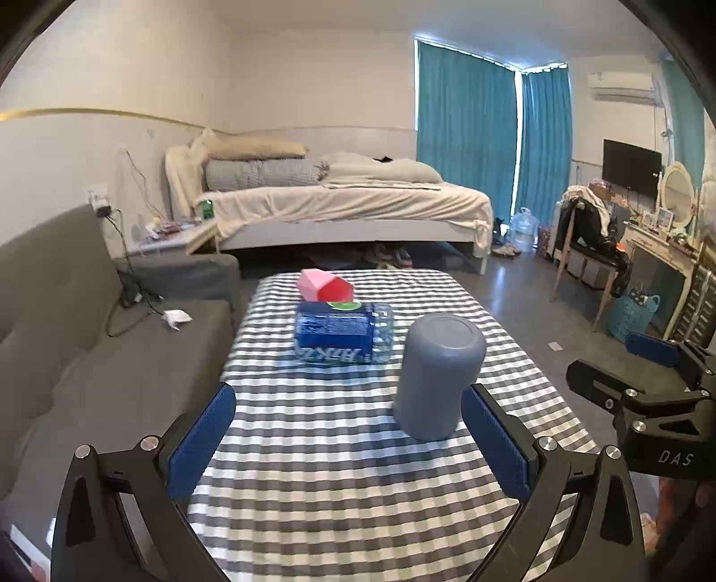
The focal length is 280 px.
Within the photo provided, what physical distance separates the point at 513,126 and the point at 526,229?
1732mm

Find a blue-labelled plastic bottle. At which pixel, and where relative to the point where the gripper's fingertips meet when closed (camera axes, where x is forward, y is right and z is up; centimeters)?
[342, 334], offset (16.3, -0.6, 0.6)

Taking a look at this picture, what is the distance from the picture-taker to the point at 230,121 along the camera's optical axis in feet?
7.911

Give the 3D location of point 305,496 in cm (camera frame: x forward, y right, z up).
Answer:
(18.0, -3.3, -15.0)

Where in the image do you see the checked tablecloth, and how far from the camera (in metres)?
(339, 470), 0.202 metres

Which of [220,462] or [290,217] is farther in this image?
[290,217]

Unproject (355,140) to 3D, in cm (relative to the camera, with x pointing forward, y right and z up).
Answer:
(273.4, 9.6, 189.7)

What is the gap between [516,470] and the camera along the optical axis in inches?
2.29

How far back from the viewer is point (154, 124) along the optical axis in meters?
1.063

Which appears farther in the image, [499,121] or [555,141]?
[499,121]

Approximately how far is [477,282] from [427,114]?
2301 mm

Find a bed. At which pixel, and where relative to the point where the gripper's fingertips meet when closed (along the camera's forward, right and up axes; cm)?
(339, 202), offset (145.7, -4.7, 67.2)

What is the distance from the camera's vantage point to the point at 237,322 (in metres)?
0.971

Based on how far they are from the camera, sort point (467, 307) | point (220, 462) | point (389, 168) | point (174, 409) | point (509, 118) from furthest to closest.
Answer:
point (509, 118)
point (389, 168)
point (174, 409)
point (467, 307)
point (220, 462)

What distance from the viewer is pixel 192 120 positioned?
1521mm

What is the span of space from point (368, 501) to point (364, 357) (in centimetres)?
16.1

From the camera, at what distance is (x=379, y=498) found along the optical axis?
17.9 cm

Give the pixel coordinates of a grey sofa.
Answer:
[66,340]

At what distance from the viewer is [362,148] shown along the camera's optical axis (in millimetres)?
2785

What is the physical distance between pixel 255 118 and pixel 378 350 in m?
3.251

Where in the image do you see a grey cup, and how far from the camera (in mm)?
[439,376], 195 mm

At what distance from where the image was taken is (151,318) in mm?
771
